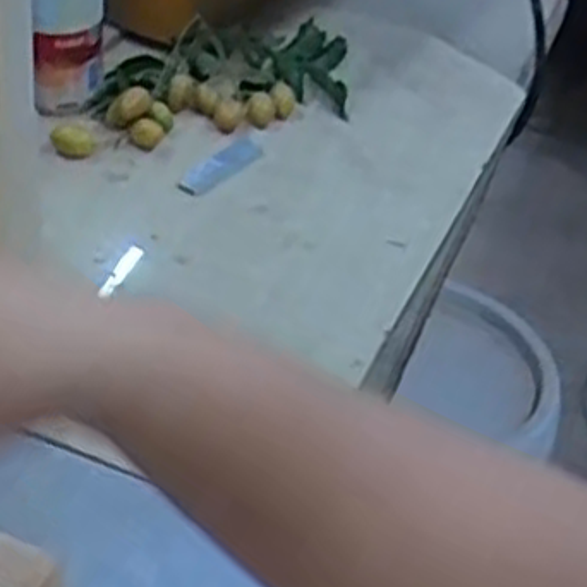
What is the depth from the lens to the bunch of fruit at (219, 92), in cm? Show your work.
Opposite edges: (50, 131), (347, 87)
Real span parallel to the image plane ≈ 22.4 cm
Apparent span = sqrt((347 - 50)^2 + (131 - 87)^2) = 300 px
Focal length ≈ 1120 px
Distance = focal length * real span / apparent span = 1120 * 22.4 / 300 = 83.6 cm
